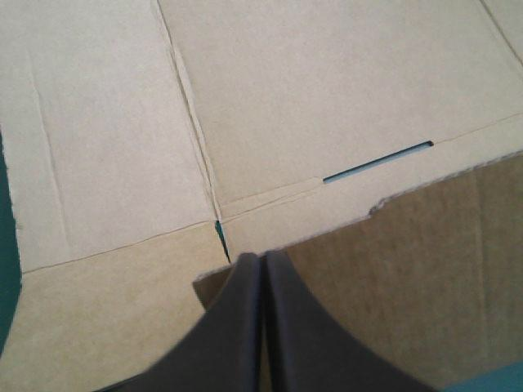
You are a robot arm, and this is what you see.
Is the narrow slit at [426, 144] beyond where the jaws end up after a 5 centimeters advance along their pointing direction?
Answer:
yes
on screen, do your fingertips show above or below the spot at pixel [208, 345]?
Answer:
above
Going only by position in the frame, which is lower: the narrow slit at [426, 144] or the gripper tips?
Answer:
the gripper tips
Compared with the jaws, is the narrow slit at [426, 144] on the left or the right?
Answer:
right
